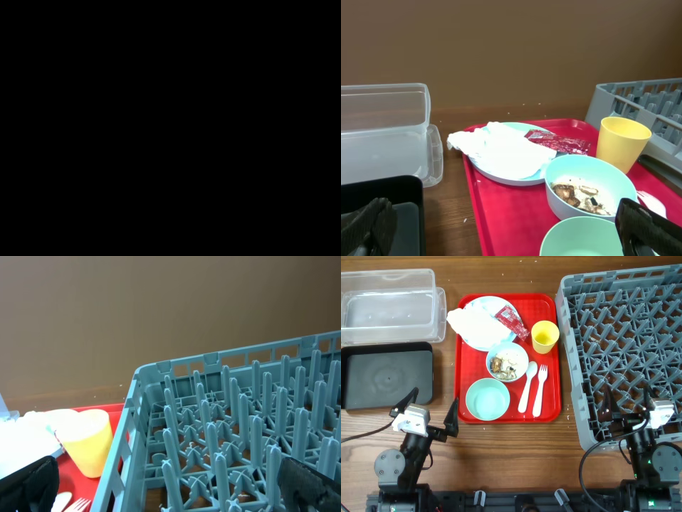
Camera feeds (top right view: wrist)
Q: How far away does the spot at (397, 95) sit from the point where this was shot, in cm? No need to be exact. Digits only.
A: 44
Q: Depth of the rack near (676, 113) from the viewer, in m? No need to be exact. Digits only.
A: 0.61
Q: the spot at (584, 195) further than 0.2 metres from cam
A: yes
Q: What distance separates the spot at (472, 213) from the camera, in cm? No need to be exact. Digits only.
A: 31
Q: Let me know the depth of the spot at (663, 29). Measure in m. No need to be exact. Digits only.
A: 0.70
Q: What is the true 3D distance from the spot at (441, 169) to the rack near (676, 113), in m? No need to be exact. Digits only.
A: 0.61
